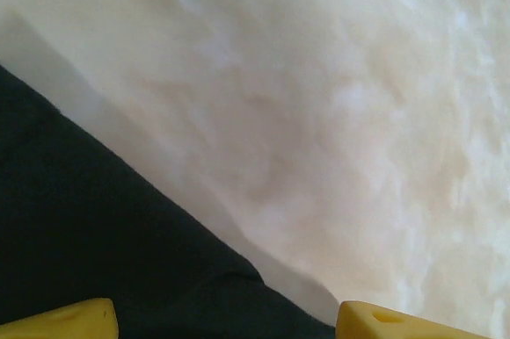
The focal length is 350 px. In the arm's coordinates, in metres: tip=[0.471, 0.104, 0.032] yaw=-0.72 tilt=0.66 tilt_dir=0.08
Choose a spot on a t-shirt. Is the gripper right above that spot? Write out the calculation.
T-shirt: pixel (79, 241)
Where the gripper would land: (204, 302)
Gap right in the picture: about -0.035 m
Gap up in the picture: about 0.021 m
Picture right, in the arm's axes = (cos(yaw), sin(yaw)) = (cos(-0.72), sin(-0.72)) = (0.752, -0.659)
Picture up, in the arm's axes = (-sin(yaw), cos(yaw)) = (0.659, 0.752)
Move = gap right * picture right + gap up * picture up = -0.035 * (0.752, -0.659) + 0.021 * (0.659, 0.752) = (-0.012, 0.039) m
New position = tip + move = (0.471, 0.104) + (-0.012, 0.039) = (0.459, 0.143) m
Length of the move = sqrt((-0.012)^2 + 0.039^2) = 0.041 m
Lined up (within 0.02 m)? 0.041 >= 0.02, so no
